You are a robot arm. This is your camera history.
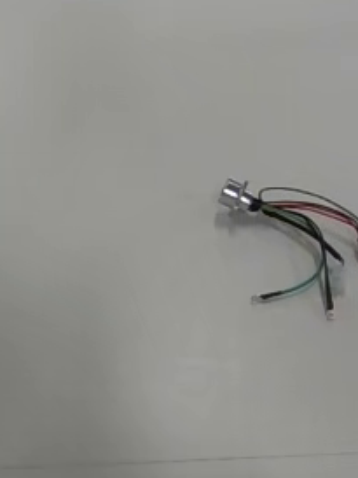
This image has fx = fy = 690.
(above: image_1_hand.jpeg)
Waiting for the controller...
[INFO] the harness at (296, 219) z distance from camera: 70.6 cm.
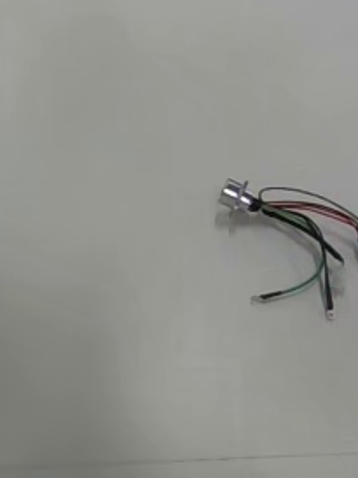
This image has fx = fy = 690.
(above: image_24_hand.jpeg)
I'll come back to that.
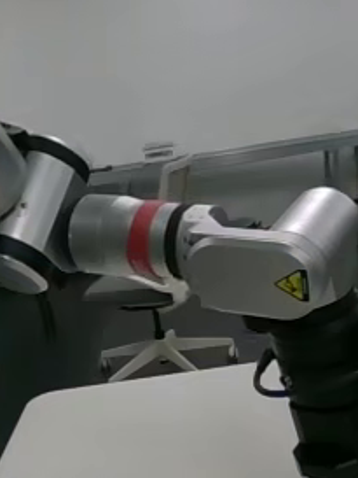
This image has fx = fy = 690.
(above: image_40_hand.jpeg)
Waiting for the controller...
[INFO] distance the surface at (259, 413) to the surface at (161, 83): 425.7 cm.
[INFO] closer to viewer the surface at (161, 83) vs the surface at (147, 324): The surface at (147, 324).
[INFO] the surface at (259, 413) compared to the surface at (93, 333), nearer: The surface at (259, 413).
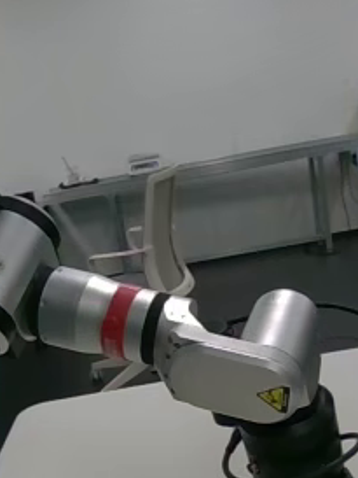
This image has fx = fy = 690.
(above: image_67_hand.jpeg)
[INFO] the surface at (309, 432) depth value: 55.4 cm.
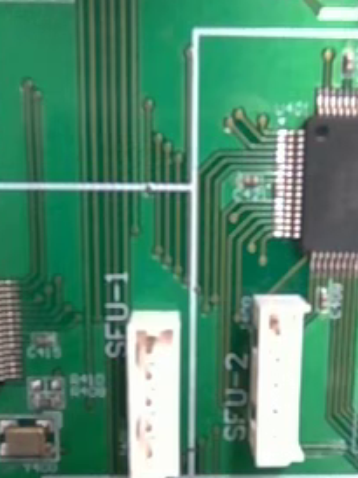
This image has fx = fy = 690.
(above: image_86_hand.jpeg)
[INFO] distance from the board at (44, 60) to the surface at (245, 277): 2.2 cm.
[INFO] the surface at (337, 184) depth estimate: 5.4 cm.
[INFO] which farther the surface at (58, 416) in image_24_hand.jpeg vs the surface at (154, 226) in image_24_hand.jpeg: The surface at (154, 226) in image_24_hand.jpeg.
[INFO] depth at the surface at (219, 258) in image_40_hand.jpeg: 52.0 cm.
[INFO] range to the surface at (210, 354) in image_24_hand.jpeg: 58.9 cm.
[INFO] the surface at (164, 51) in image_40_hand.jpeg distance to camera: 504.9 cm.
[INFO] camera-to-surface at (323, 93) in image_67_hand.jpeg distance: 512.9 cm.
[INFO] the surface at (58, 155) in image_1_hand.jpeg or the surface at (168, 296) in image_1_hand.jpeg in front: The surface at (168, 296) in image_1_hand.jpeg.
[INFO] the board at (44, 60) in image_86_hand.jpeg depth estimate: 5.3 cm.
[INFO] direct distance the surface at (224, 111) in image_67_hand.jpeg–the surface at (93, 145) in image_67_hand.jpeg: 97.0 cm.
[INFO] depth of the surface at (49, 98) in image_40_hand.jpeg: 508.3 cm.
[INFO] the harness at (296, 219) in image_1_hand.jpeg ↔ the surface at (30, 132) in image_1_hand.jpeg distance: 35.3 cm.
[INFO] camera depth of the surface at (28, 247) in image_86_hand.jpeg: 5.4 cm.
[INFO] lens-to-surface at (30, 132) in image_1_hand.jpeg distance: 86.5 cm.
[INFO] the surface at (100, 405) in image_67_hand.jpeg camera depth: 121.2 cm.
